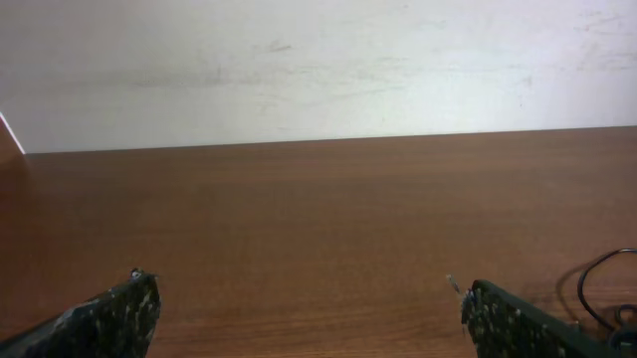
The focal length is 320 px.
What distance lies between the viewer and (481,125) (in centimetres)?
63.7

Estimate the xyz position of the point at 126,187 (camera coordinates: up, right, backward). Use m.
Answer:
(-0.012, -0.298, -0.498)

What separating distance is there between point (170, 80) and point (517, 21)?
0.61m

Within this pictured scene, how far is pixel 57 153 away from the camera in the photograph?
624 mm

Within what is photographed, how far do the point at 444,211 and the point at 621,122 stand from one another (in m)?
0.53

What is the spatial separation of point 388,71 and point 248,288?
44.5 cm

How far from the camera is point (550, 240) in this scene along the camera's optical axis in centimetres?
36.1

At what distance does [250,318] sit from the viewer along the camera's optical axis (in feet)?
0.94

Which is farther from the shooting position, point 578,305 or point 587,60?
point 587,60

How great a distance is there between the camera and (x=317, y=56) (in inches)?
22.14

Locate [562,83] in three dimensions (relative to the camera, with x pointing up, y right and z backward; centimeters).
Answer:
(18.2, 45.7, -59.9)

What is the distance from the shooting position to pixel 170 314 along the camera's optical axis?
11.53 inches

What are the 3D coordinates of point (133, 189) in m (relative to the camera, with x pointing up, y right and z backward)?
(-0.015, -0.284, -0.491)

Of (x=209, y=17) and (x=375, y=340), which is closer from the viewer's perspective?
(x=375, y=340)

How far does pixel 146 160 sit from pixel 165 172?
0.236ft

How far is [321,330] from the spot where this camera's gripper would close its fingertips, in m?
0.20

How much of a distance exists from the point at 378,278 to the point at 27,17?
2.195 feet

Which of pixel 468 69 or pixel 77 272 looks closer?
pixel 77 272

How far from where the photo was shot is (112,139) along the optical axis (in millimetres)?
624

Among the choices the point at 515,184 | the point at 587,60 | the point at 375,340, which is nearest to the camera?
the point at 375,340

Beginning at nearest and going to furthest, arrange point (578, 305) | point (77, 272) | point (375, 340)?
point (375, 340) < point (578, 305) < point (77, 272)

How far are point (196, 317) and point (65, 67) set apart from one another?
53.2cm

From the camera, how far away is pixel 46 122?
0.60 metres

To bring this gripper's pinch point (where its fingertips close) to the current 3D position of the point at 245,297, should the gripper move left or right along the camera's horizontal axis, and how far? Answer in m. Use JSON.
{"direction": "left", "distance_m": 0.069}

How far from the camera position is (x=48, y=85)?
569 millimetres

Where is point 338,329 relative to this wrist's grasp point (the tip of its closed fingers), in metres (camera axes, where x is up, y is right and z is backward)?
(-0.094, 0.018, -0.179)

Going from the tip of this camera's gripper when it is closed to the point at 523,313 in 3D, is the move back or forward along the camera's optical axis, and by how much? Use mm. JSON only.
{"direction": "back", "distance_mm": 22}
